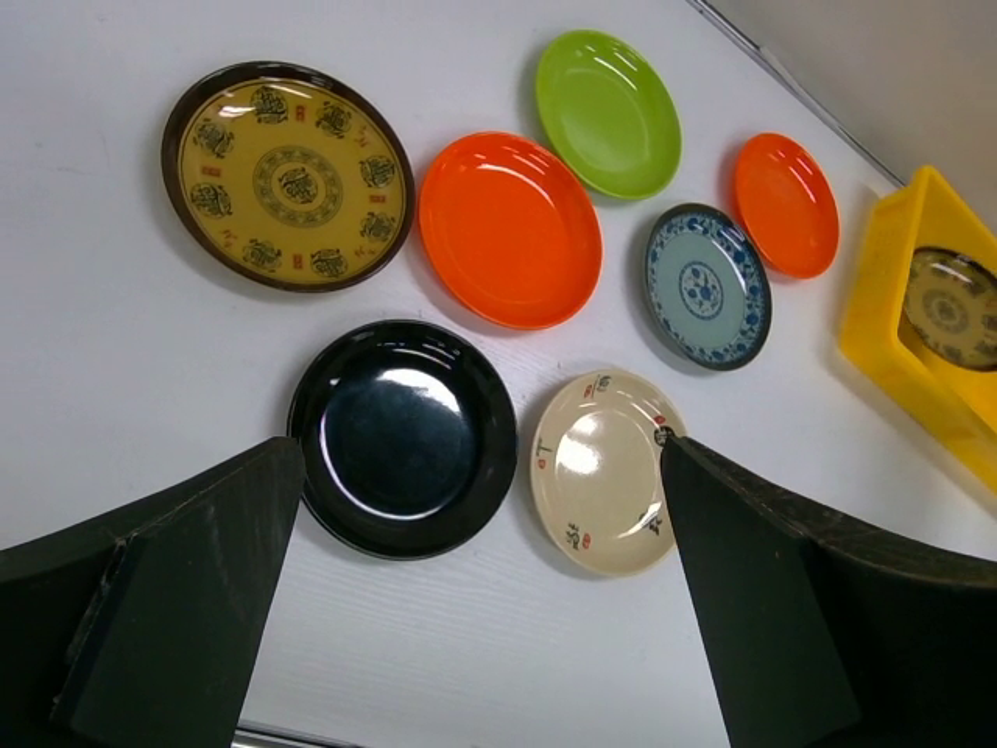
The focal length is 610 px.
Determine whether the gripper fingers lie to the left or right of the black plate at (x=402, y=419) in image coordinates.
Right.
The cream plate at (x=600, y=435) doesn't move. Which way, right or left, does the black plate at (x=402, y=419) need to travel in the image to reach it?
Right.
Suppose the gripper slides to the right. Is it moving away from the brown-and-gold patterned plate at (x=288, y=175)?
Yes.
Which way, up or down in the image, would the brown-and-gold patterned plate at (x=288, y=175) have to slide to end up at the cream plate at (x=600, y=435)?
Down.
I need the image direction: is the black plate at (x=402, y=419) up or down from the brown-and-gold patterned plate at (x=288, y=175) in this shot?
Down.
